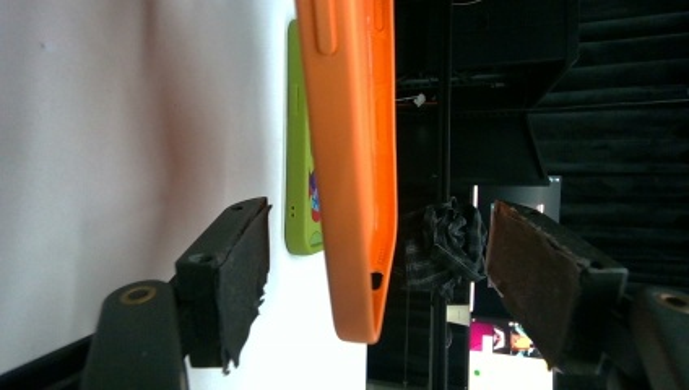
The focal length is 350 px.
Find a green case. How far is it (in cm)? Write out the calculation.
Position in the image: (303, 207)
Endpoints: (287, 46), (305, 254)
Size in the image = √((305 - 287)² + (254 - 46)²) = 209 px
Actual size ≈ 12.8 cm
Distance from the camera = focal length × actual size / size in the image = 350 × 12.8 / 209 = 21.4 cm
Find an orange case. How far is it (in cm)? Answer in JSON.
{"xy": [345, 26], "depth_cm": 6.5}
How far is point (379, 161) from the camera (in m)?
0.149
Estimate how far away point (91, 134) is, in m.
0.099
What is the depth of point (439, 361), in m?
1.163
